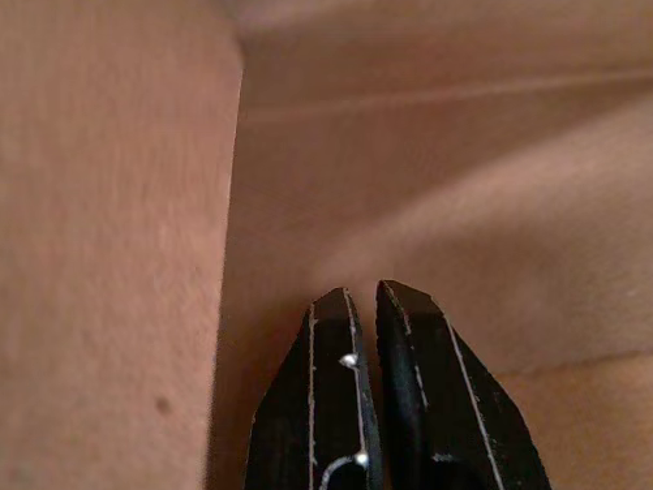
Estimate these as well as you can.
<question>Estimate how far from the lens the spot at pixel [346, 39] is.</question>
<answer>It's roughly 0.123 m from the lens.</answer>
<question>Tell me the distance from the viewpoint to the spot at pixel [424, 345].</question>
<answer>That's 0.073 m.</answer>
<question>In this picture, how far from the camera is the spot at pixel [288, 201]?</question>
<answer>Close to 0.115 m.</answer>
